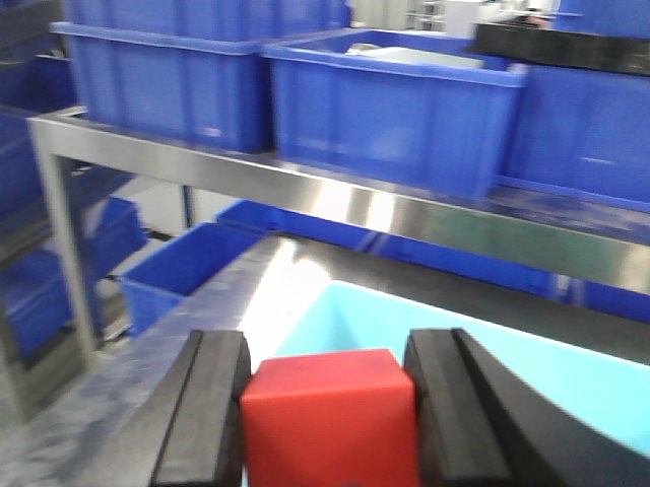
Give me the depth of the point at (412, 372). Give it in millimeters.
102 mm.
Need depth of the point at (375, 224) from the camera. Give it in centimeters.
Roughly 67.2 cm.
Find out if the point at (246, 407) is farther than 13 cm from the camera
No.
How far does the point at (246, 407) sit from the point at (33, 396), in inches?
Roughly 56.7 in in a straight line.
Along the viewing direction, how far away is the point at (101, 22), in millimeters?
Roughly 787 mm from the viewpoint.
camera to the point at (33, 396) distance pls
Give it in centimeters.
The point at (33, 396) sits about 128.0 cm away.
